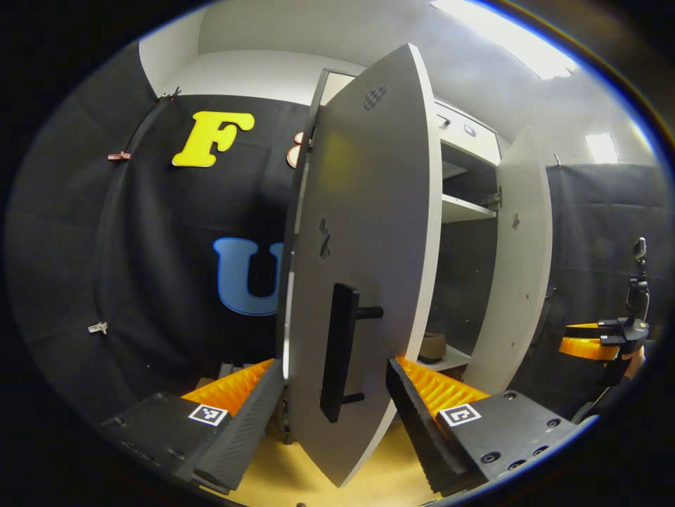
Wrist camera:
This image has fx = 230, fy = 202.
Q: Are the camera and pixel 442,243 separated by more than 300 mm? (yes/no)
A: Yes
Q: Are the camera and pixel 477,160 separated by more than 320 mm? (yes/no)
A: Yes
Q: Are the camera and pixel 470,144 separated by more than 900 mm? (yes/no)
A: No
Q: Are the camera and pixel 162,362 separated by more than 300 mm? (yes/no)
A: Yes
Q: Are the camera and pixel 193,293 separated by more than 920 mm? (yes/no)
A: No
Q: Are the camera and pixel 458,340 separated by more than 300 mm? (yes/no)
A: Yes
